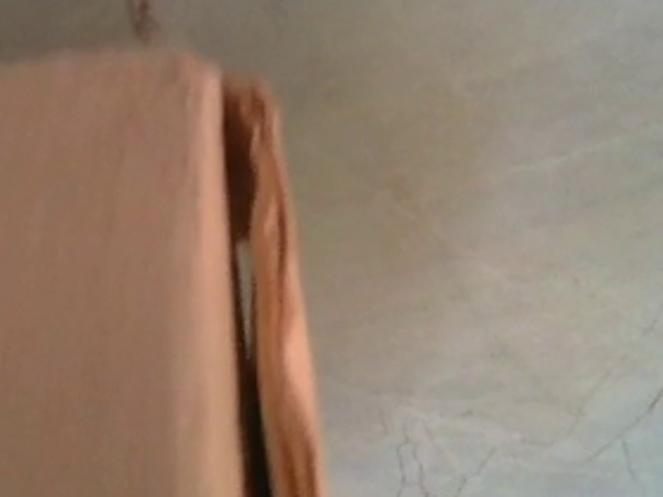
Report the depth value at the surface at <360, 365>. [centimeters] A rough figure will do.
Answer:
10
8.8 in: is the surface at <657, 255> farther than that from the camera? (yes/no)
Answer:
No.
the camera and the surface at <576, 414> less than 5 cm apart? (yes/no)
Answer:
No.
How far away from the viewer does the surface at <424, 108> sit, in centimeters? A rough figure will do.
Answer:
7
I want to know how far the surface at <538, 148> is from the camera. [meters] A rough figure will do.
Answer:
0.08
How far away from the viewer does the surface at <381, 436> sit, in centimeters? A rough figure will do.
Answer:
11
